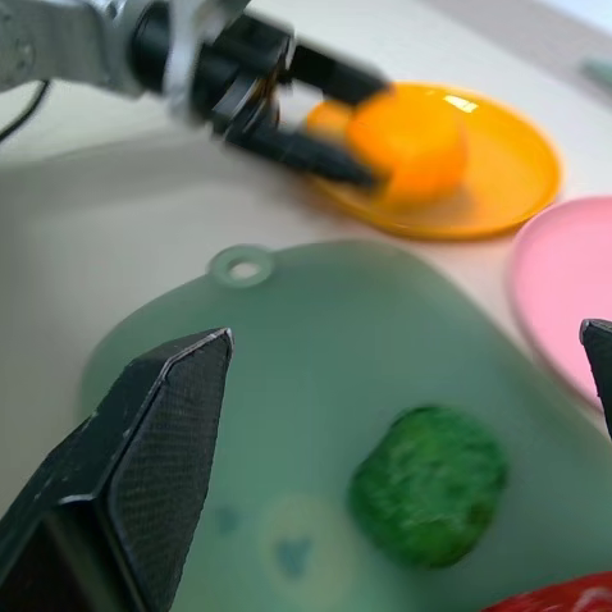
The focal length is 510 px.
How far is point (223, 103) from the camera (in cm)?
25.3
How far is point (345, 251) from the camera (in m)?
0.321
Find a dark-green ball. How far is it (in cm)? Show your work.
Location: (424, 493)
Edge pixels: (382, 550), (482, 425)
Size in the image = sqrt((482 - 382)^2 + (550 - 425)^2) = 160 px
Real size: about 5.9 cm
Distance = focal length * real size / size in the image = 510 * 5.9 / 160 = 18.8 cm
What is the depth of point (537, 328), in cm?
28.7
